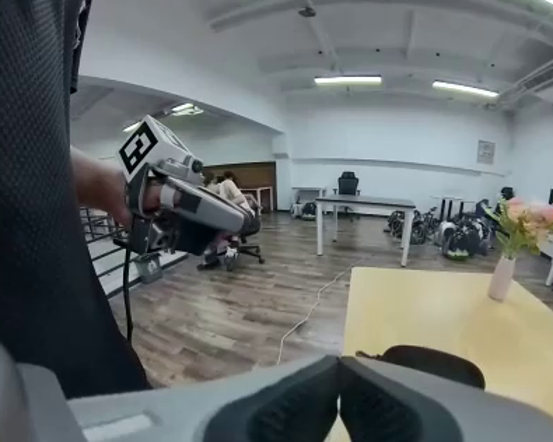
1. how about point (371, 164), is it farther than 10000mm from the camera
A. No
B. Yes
A
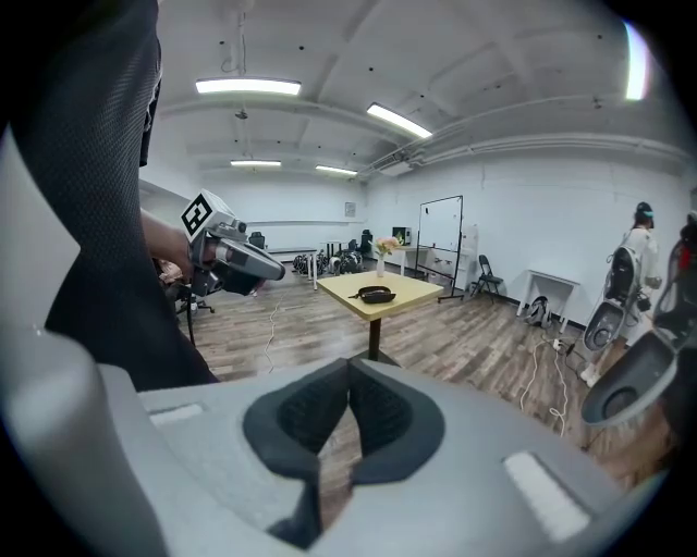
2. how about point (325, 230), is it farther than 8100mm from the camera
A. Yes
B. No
B
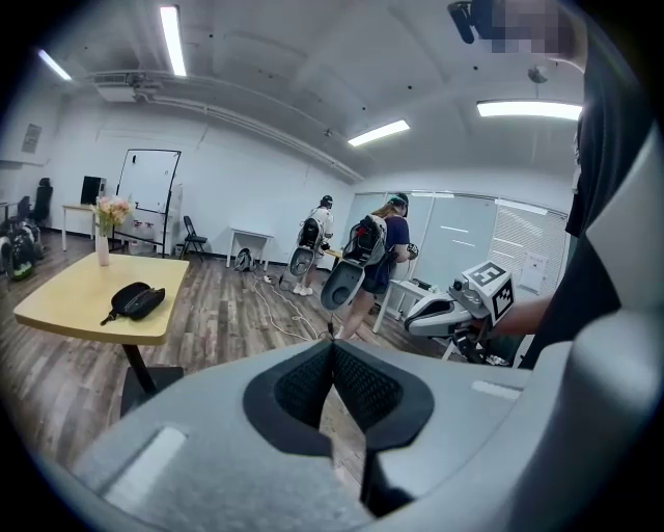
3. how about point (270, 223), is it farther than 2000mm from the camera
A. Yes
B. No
A
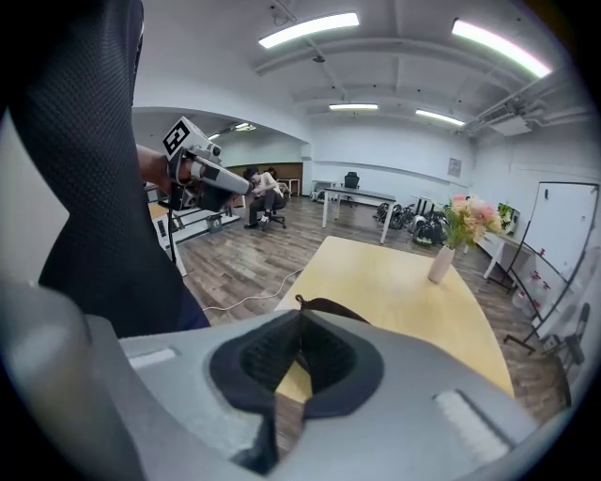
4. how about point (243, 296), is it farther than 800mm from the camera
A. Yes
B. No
A
